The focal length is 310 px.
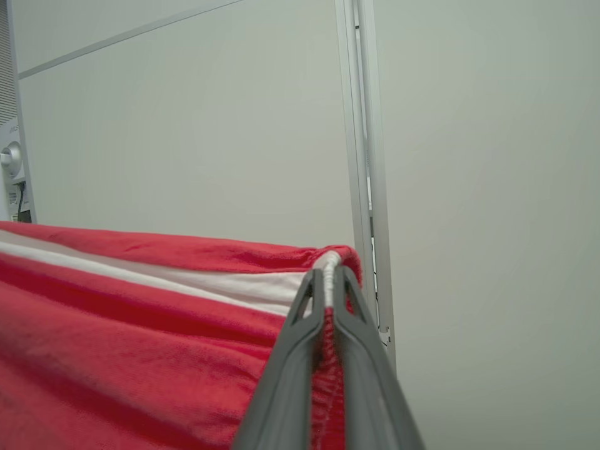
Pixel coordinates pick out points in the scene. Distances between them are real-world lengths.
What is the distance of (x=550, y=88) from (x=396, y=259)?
0.40m

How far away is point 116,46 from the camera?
83.8cm

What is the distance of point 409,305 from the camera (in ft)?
2.02

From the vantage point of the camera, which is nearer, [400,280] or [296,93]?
[400,280]

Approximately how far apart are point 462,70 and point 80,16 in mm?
969

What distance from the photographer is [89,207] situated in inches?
35.40

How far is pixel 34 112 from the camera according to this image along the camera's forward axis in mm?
948

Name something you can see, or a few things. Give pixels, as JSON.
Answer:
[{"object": "garment", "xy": [89, 312]}, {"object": "white monitor stand", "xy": [4, 169]}]

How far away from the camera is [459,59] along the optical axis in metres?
0.55

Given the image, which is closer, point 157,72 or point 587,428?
point 587,428

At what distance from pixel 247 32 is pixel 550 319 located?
2.780 feet

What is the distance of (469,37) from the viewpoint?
0.55 metres

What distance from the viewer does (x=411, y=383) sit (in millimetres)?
615

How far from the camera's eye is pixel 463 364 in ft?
1.89

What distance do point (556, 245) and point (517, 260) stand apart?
0.07m

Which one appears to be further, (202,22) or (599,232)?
(202,22)

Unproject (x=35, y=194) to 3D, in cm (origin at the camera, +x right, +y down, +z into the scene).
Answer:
(-78.5, -8.9, 97.0)

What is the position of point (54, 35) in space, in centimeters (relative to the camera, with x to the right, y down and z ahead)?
(-67.9, -52.2, 91.5)
